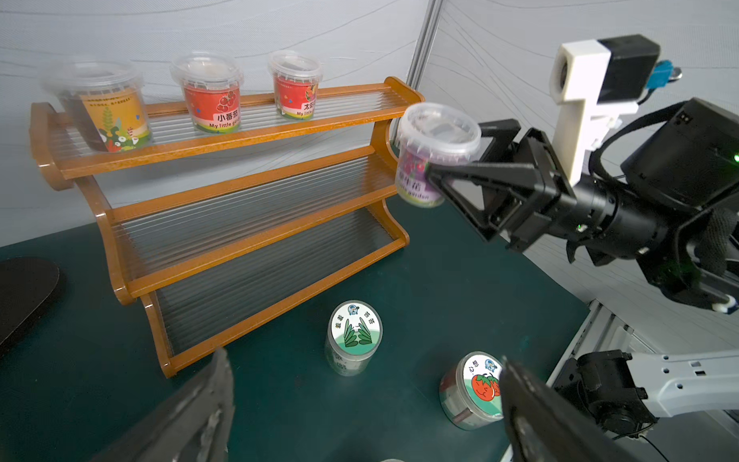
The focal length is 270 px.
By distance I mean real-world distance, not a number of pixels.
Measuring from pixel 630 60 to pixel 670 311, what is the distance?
0.676 metres

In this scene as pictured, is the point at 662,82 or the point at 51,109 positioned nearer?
the point at 662,82

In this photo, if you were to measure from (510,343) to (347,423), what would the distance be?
0.351m

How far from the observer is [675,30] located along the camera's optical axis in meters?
0.444

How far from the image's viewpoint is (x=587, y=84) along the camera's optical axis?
0.179 meters

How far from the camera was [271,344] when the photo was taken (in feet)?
1.501

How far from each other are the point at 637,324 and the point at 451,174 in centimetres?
73.0

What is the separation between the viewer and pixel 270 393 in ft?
1.359

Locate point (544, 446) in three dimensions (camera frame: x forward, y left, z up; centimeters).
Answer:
(8.1, -5.0, -5.8)

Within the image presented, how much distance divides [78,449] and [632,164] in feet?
2.140

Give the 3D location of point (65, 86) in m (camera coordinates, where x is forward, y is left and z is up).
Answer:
(0.213, 0.248, 0.110)

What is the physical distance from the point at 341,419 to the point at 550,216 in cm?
38.8

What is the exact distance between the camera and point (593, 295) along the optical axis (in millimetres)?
676

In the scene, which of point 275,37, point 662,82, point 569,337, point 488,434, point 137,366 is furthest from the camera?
point 569,337

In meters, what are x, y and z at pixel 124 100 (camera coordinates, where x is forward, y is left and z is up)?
(0.238, 0.222, 0.110)

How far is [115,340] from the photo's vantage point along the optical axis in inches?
16.26

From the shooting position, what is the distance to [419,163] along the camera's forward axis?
0.225 metres

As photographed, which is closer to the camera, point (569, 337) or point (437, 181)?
point (437, 181)

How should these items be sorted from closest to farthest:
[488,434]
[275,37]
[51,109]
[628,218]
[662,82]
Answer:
[662,82] → [628,218] → [51,109] → [488,434] → [275,37]

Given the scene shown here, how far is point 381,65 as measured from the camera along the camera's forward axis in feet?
2.436

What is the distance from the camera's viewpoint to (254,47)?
20.57 inches

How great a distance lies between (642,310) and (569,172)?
0.646m

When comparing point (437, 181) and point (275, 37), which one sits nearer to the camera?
point (437, 181)
